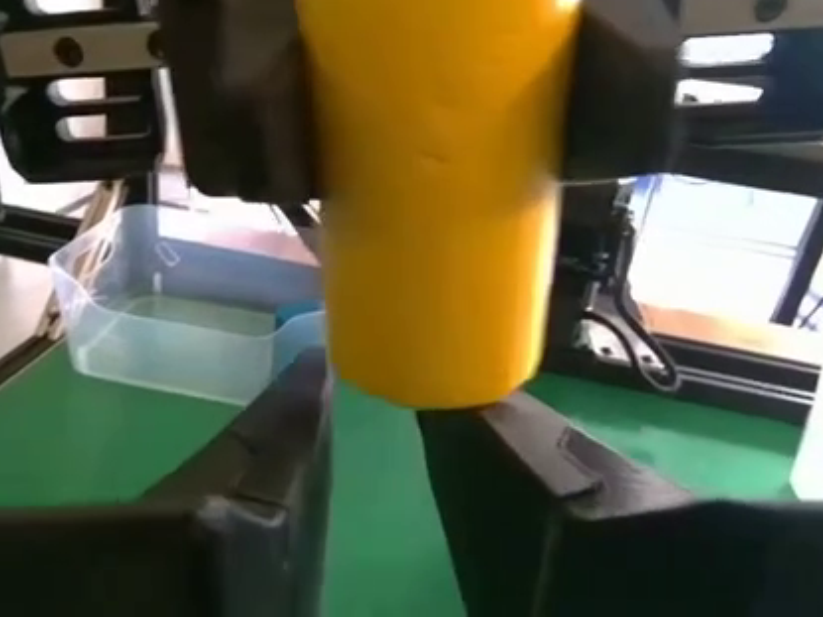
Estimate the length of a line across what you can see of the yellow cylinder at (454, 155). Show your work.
Actual span ≈ 2.6 cm
Edge pixels: (324, 155), (558, 155)
Apparent span = 558 - 324 = 234 px
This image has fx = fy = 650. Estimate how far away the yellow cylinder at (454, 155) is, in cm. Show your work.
Depth = focal length * actual span / apparent span = 650 * 2.6 / 234 = 7.2 cm
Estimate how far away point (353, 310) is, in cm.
8.0
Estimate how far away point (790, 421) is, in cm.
46.5
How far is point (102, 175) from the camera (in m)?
0.150
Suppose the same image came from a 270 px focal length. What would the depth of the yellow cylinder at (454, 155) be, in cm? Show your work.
Depth = focal length * actual span / apparent span = 270 * 2.6 / 234 = 3.0 cm
